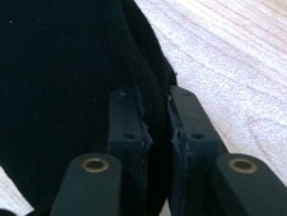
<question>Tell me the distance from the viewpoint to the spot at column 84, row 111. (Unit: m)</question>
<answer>0.117 metres</answer>
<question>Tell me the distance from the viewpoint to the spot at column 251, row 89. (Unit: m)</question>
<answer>0.126 metres</answer>
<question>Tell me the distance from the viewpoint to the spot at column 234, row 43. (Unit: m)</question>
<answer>0.129 metres</answer>
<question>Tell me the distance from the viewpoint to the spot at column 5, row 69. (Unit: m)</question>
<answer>0.132 metres</answer>
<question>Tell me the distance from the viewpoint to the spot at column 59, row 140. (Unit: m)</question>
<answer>0.119 metres</answer>
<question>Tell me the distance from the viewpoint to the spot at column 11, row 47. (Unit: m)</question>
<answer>0.133 metres</answer>
